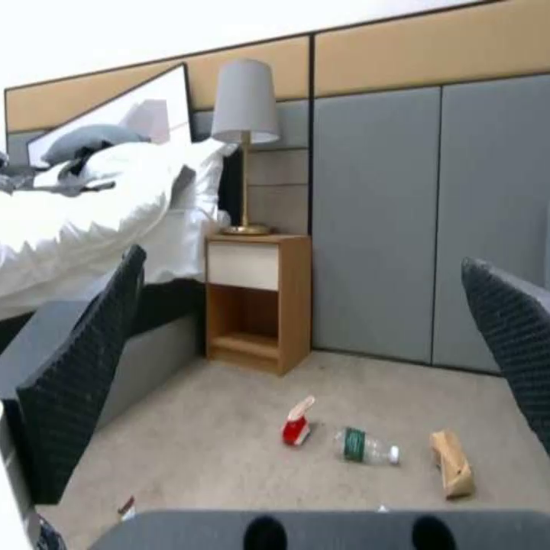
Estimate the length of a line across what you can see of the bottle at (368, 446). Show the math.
Real span: about 16.5 cm
Edges: (334, 442), (398, 450)
Span in pixels = sqrt((398 - 334)^2 + (450 - 442)^2) = 64 px
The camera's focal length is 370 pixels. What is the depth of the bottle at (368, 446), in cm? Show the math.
Depth = focal length * real span / span in pixels = 370 * 16.5 / 64 = 95.4 cm
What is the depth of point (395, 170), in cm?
159.4
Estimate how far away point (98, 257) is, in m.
1.074
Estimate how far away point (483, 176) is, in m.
1.474
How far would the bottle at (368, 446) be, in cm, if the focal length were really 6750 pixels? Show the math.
Depth = focal length * real span / span in pixels = 6750 * 16.5 / 64 = 1740.2 cm
